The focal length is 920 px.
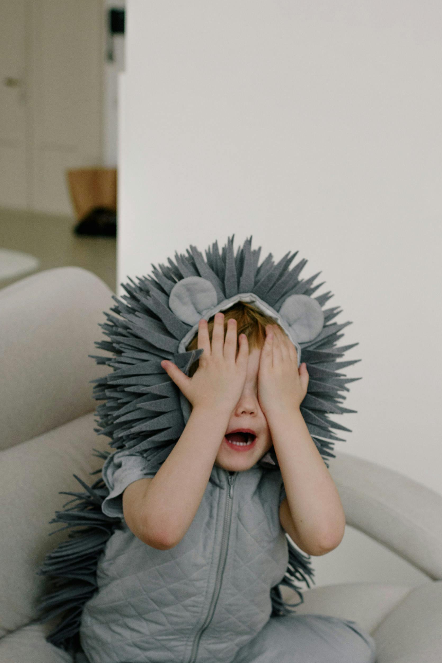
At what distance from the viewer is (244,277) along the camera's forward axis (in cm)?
112

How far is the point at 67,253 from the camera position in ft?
19.7

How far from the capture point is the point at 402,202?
5.50 ft

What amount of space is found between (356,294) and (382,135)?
30 centimetres

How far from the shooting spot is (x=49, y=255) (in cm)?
593

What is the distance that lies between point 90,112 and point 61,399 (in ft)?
21.5

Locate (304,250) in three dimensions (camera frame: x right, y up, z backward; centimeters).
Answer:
(16, 16, -178)

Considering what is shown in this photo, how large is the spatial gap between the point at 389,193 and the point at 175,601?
897 millimetres

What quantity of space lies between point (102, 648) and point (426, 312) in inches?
34.5

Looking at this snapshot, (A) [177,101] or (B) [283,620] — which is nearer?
(B) [283,620]

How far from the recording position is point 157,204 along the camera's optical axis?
1.91 metres

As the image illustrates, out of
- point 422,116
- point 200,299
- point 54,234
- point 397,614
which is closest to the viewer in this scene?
point 200,299

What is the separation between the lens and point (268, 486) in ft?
3.77

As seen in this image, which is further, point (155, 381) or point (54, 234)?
point (54, 234)

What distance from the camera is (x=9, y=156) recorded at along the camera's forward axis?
8.12 meters

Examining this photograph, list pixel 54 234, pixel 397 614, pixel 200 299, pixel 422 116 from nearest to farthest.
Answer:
pixel 200 299 → pixel 397 614 → pixel 422 116 → pixel 54 234

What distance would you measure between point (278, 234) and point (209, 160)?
0.67 ft

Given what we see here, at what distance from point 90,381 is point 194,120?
75 centimetres

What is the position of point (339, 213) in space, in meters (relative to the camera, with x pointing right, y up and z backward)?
(0.22, 0.22, -1.73)

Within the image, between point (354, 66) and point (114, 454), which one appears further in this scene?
point (354, 66)

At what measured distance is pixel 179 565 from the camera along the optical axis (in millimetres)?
1098

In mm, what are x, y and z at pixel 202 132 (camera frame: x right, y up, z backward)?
(-35, 391, -1841)

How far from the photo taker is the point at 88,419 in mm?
1413
